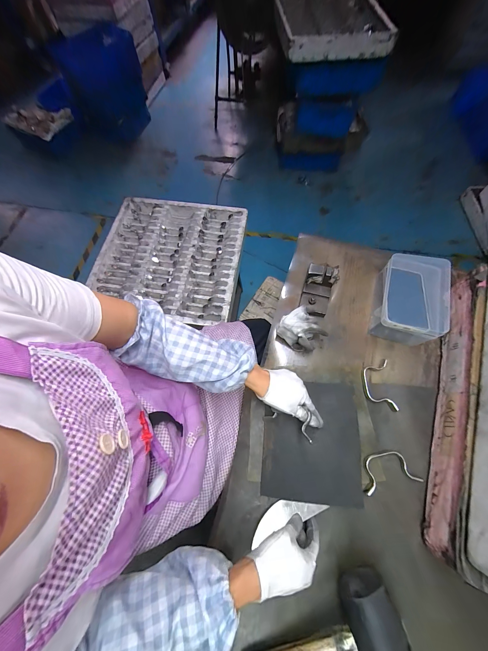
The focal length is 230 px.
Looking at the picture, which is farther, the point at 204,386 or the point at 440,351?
the point at 440,351

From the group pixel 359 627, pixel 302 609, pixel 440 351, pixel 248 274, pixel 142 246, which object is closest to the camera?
pixel 359 627

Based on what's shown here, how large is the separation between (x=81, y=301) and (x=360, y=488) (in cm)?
53.1

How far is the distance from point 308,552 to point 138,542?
27.2 centimetres

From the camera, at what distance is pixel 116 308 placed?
35.4 centimetres

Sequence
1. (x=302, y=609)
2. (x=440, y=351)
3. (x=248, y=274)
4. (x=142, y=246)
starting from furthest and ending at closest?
(x=248, y=274)
(x=142, y=246)
(x=440, y=351)
(x=302, y=609)

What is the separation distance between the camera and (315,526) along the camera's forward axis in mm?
379

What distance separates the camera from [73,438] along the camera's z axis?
193 millimetres

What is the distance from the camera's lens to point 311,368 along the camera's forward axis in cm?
49.0

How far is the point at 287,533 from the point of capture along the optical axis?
1.099ft

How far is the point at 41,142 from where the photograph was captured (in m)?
1.873

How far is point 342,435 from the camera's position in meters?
0.426

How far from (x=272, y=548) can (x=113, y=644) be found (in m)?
0.207

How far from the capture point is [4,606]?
14.5 centimetres

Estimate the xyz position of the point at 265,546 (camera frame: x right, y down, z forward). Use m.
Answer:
(0.031, 0.312, 0.322)

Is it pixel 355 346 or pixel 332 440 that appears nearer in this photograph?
pixel 332 440

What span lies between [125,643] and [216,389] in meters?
0.299

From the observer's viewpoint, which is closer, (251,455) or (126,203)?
(251,455)

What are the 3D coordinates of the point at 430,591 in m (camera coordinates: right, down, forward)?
(0.291, 0.414, 0.355)

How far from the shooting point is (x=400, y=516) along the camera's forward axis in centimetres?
39.5

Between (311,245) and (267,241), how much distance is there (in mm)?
1035

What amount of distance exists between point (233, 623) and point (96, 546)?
21.4cm

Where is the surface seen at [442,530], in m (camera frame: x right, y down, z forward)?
(0.304, 0.314, 0.349)
